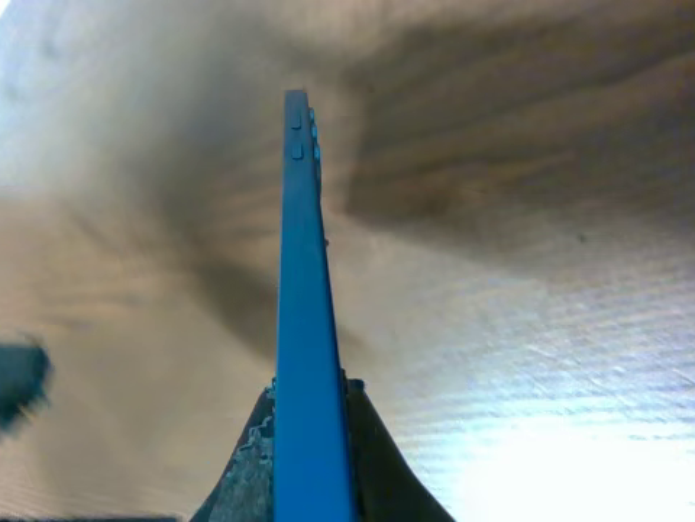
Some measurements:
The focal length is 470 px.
<question>the surface at [527, 118] vs the surface at [41, 303], which is further away
A. the surface at [41, 303] B. the surface at [527, 118]</question>
<answer>A. the surface at [41, 303]</answer>
<question>the surface at [13, 139] vs the surface at [201, 113], which is further away
A. the surface at [201, 113] B. the surface at [13, 139]</question>
<answer>B. the surface at [13, 139]</answer>
<question>the surface at [90, 260] vs the surface at [22, 467], which is further away
A. the surface at [22, 467] B. the surface at [90, 260]</question>
<answer>A. the surface at [22, 467]</answer>
<question>What depth would a depth sensor at the camera report for the surface at [173, 80]?
A. 18.8 centimeters B. 29.6 centimeters</question>
<answer>B. 29.6 centimeters</answer>
